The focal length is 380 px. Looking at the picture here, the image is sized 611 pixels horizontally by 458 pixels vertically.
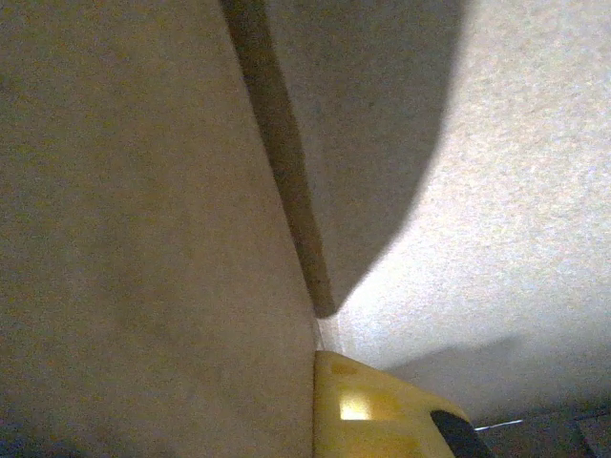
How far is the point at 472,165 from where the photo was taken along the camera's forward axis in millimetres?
80

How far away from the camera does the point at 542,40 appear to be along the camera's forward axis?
0.062m

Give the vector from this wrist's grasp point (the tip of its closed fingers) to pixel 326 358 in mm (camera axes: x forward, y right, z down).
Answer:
(-9, 3, -6)

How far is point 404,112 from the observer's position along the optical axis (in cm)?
6.9

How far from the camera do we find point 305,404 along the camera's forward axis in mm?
64

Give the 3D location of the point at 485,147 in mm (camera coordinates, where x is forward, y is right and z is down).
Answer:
(77, 37, -18)

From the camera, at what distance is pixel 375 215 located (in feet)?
0.290

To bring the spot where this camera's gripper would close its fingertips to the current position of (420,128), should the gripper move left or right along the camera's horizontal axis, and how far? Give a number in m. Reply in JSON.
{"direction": "right", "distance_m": 0.021}

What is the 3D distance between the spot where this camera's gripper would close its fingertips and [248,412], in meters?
0.051

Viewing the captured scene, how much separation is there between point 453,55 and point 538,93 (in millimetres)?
20

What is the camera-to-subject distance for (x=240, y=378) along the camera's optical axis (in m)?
0.043

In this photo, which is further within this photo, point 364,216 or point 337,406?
point 364,216

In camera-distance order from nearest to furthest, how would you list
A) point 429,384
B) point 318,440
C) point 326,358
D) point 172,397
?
point 172,397 < point 318,440 < point 326,358 < point 429,384

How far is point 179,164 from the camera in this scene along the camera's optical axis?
37mm

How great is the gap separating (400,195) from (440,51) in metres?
0.032

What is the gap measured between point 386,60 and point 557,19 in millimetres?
30

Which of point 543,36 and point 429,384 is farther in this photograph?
point 429,384

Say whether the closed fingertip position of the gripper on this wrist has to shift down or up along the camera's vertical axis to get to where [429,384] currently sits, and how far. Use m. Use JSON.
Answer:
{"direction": "down", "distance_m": 0.036}

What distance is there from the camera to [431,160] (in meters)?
0.078

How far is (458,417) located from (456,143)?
0.167ft

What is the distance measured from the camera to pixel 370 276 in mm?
105

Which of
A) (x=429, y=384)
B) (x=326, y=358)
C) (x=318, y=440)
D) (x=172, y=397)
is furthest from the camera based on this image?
(x=429, y=384)

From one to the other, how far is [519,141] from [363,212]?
0.035m

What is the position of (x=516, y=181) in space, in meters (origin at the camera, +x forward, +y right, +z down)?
(0.084, 0.048, -0.012)

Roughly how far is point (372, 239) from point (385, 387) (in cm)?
3.6

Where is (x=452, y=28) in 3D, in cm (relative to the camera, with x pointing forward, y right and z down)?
(5.9, 2.3, -3.3)
